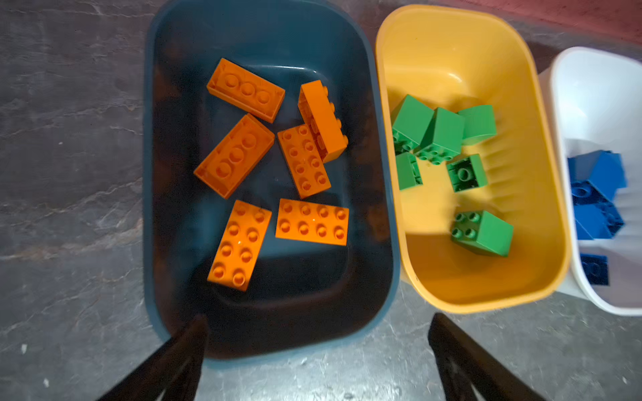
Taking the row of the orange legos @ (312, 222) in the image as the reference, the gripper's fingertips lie below it.
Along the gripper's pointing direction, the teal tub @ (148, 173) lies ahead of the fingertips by 7 centimetres.
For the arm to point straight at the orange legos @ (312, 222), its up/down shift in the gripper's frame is 2 centimetres down.
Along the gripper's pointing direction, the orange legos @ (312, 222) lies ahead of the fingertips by 11 centimetres.
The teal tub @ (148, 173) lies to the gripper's left.
